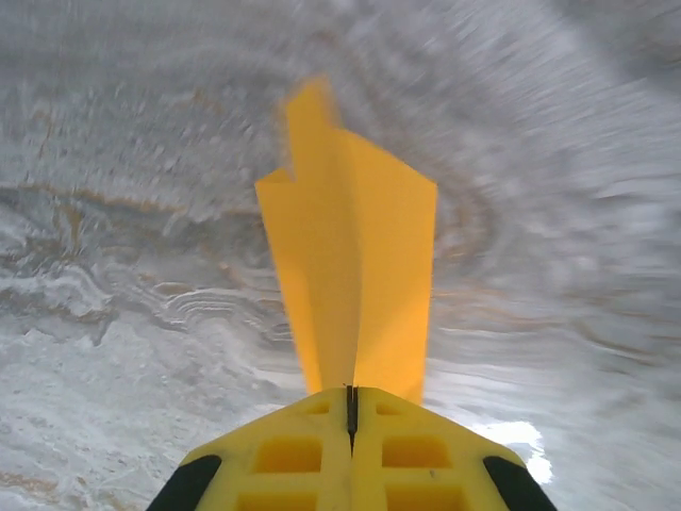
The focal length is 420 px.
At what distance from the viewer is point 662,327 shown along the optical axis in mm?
204

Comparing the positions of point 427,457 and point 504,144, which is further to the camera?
point 504,144

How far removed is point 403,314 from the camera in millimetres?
194

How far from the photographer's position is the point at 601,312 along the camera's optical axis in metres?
0.20

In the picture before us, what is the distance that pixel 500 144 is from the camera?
0.20 meters

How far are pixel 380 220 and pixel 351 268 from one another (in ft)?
0.08

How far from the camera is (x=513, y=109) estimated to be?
19.6cm

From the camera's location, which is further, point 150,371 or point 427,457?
point 150,371

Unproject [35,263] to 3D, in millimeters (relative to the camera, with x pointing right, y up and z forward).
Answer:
(-137, -3, 183)

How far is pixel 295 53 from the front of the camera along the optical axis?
0.19 m

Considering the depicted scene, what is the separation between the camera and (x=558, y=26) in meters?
0.20

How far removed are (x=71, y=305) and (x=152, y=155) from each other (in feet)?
0.25

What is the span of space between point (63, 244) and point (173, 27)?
108 millimetres

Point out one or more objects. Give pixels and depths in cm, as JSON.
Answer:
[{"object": "paper plane", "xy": [351, 266], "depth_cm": 19.2}]

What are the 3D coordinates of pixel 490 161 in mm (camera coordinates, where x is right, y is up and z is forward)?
(68, 45, 196)

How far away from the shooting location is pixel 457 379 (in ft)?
0.65

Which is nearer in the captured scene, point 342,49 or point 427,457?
point 427,457

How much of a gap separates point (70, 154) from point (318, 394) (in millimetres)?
168
